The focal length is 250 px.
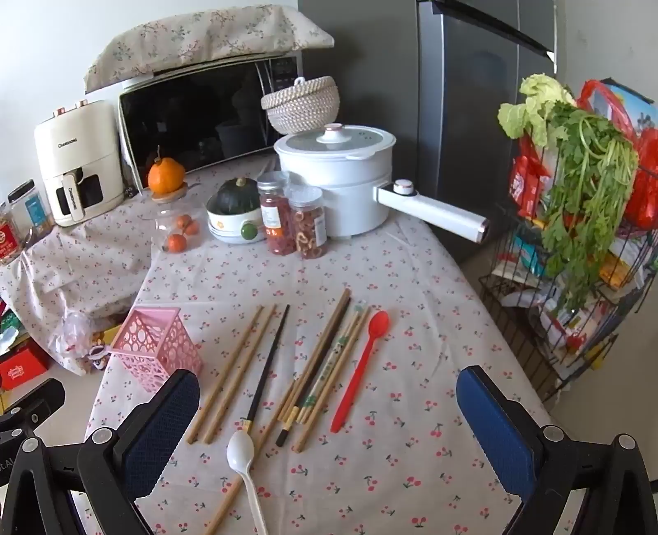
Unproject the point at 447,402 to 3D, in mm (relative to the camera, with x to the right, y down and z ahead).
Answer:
(138, 148, 320)

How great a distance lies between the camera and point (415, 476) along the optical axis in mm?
252

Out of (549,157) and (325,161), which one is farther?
(325,161)

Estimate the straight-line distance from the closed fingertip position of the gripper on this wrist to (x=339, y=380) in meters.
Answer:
0.25

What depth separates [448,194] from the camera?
2.474ft

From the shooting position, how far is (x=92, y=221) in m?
0.59

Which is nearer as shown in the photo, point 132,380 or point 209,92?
point 132,380

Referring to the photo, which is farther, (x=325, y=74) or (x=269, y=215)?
(x=325, y=74)

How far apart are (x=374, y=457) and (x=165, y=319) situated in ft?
0.96

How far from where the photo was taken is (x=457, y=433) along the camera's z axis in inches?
11.16

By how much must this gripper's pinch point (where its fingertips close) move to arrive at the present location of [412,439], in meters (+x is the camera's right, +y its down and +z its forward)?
(0.088, 0.140, 0.160)

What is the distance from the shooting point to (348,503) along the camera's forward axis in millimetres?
238

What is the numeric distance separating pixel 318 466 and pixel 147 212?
0.72m

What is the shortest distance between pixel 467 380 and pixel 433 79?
0.70 meters

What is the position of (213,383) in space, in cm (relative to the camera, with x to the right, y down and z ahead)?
(-15.4, 14.0, 36.3)

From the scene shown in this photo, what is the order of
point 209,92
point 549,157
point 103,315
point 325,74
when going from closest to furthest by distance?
point 549,157
point 209,92
point 103,315
point 325,74

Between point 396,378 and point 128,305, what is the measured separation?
0.74 m

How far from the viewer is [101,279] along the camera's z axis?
0.65 meters

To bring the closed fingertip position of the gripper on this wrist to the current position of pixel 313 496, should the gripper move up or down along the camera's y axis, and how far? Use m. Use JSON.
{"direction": "down", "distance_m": 0.182}

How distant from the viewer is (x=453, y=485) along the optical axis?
0.23 m

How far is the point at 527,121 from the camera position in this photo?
0.34 m

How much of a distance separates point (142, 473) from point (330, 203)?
1.687ft

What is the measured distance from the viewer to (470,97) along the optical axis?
0.62m

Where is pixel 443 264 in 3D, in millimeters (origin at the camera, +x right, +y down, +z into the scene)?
(205, -23, 529)

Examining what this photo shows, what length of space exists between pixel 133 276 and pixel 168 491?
638 millimetres

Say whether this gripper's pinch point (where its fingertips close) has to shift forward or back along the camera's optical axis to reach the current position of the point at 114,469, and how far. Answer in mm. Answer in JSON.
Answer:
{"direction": "back", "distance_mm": 76}

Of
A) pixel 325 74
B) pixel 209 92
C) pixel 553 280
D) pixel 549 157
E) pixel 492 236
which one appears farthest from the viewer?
pixel 492 236
